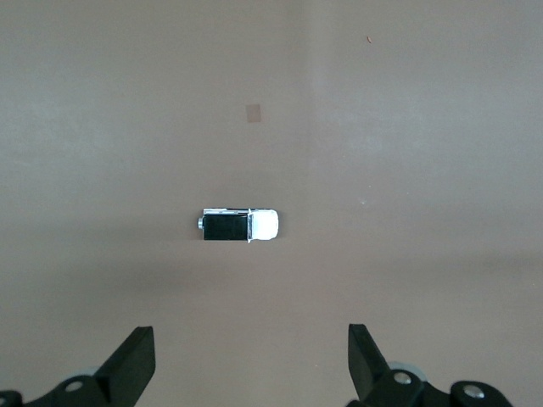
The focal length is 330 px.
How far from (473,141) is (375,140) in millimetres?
180

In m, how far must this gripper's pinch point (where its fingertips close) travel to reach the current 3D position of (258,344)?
0.486

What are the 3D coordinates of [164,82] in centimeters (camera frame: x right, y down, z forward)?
(-18.1, -20.5, 53.9)

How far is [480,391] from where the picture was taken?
9.2cm

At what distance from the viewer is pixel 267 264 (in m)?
0.590

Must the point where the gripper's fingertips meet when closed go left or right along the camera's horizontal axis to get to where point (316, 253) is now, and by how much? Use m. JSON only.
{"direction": "right", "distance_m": 0.086}

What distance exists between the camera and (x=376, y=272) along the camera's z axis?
604 mm

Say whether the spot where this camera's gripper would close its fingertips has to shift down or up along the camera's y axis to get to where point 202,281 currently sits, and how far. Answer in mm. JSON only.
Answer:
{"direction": "down", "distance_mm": 72}

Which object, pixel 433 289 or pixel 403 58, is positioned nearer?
pixel 403 58

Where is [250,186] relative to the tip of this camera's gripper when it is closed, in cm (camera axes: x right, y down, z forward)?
(-3.0, -9.7, 40.6)

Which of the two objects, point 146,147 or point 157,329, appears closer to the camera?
point 146,147

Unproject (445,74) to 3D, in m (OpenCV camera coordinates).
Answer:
(0.295, -0.230, 0.563)

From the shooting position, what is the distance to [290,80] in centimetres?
54.9

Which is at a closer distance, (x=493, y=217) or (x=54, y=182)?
(x=54, y=182)

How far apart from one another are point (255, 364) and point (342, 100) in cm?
50.3

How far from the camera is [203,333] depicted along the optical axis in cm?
60.1

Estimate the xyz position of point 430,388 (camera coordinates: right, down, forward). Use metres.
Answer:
(0.051, 0.059, 0.106)

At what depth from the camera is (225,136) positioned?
556 mm

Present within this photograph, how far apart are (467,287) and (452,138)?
0.920ft

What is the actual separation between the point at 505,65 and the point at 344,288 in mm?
482

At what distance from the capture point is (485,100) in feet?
1.879

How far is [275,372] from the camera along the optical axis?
0.619 m

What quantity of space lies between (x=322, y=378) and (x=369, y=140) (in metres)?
0.454

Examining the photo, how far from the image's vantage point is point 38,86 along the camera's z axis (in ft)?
1.733

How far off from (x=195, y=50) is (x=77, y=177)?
0.290 metres
